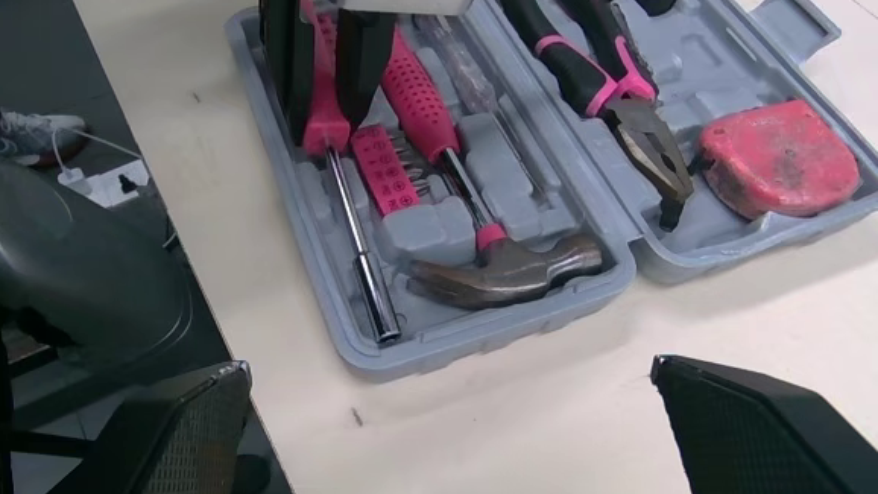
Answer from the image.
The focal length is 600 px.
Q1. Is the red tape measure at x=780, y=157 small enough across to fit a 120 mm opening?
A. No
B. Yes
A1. B.

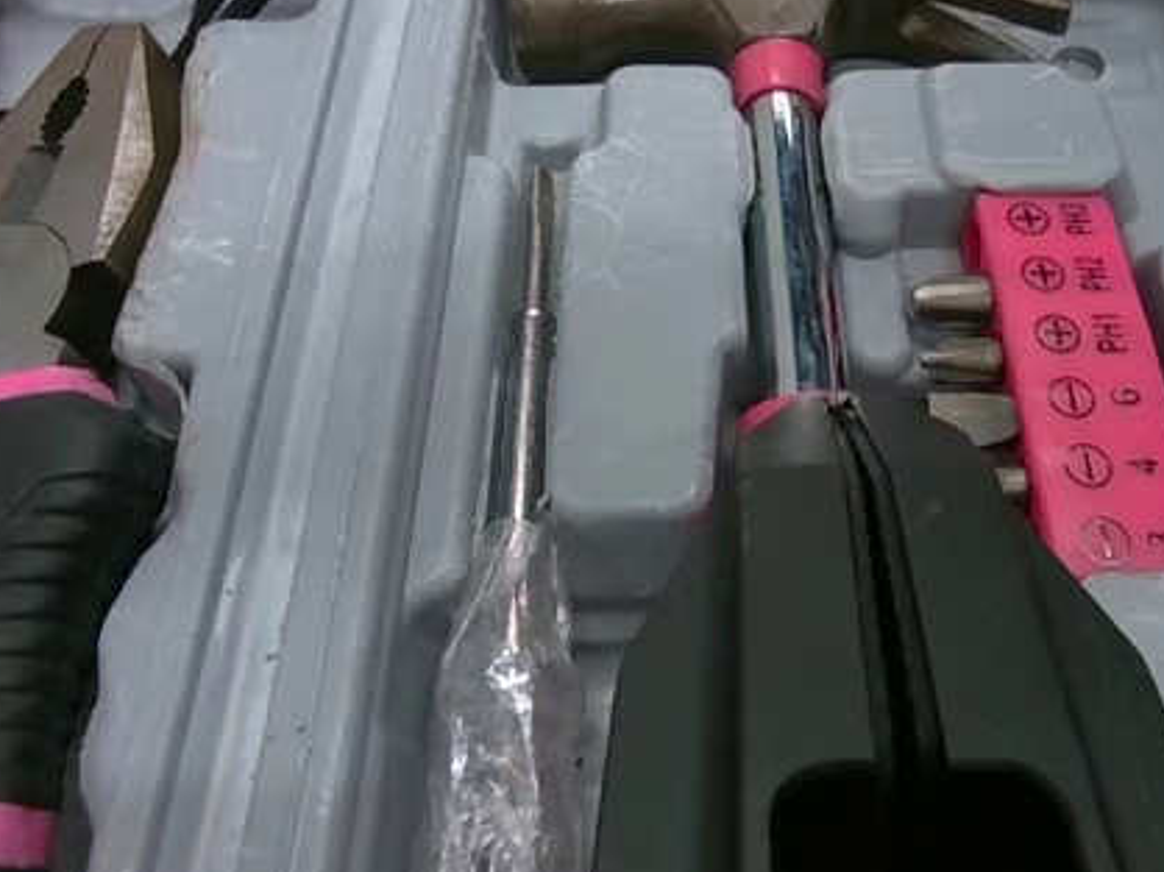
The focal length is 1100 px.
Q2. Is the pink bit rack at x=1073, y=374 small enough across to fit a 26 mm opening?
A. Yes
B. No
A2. A.

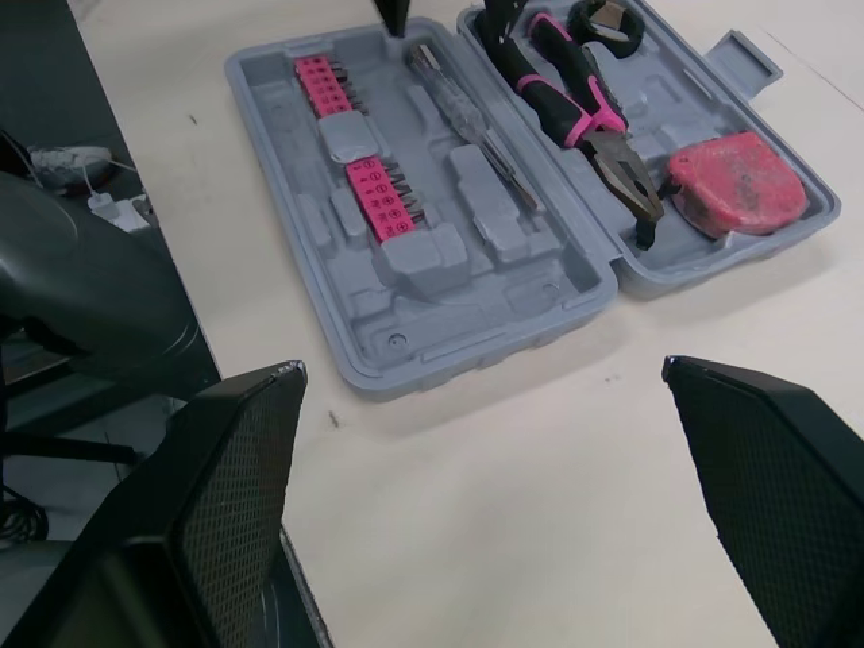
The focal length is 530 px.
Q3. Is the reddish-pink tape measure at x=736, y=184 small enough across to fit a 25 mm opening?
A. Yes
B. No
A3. B.

